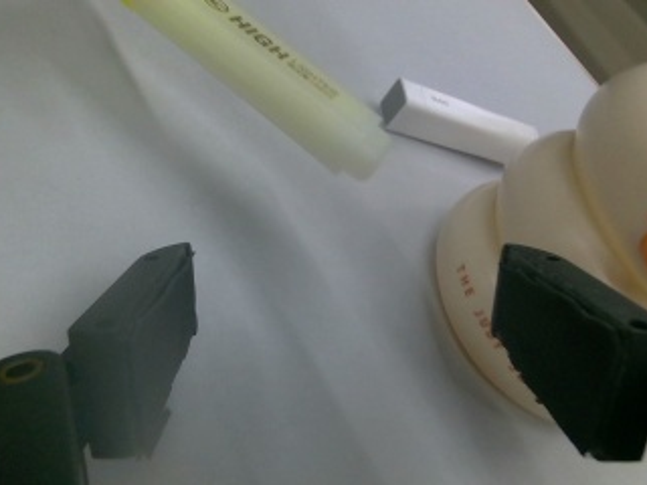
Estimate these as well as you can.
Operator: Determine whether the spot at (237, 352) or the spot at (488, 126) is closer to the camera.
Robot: The spot at (237, 352)
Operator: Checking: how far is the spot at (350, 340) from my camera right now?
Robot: 14.7 centimeters
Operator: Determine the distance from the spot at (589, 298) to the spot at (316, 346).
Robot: 8.3 centimeters
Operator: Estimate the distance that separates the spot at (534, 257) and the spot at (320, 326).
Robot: 7.3 centimeters
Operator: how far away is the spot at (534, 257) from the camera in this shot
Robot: 9.1 centimeters
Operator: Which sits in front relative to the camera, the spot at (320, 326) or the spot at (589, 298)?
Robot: The spot at (589, 298)
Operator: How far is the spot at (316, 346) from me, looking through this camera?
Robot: 13.9 centimeters
